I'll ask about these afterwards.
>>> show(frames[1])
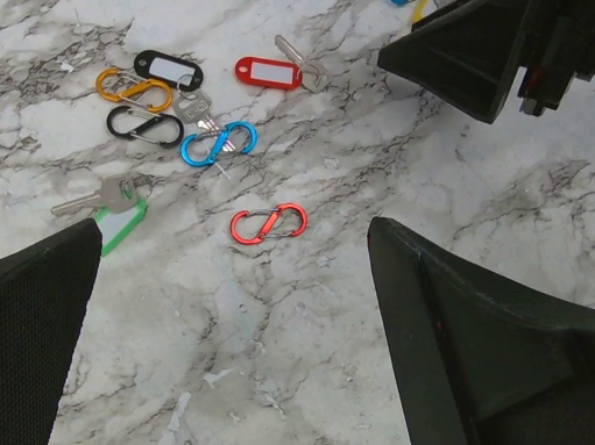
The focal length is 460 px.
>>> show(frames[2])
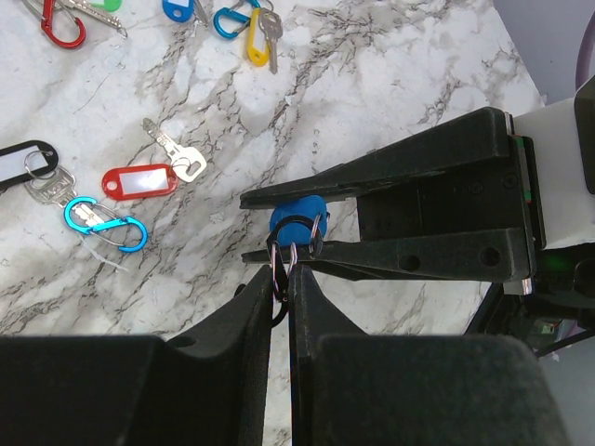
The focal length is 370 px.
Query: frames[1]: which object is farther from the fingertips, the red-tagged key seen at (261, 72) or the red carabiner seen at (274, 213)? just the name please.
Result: red-tagged key
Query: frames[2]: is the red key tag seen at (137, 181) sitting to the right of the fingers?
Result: No
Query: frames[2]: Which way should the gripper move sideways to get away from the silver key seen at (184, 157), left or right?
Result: right
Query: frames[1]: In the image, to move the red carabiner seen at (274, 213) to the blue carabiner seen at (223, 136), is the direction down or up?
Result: up
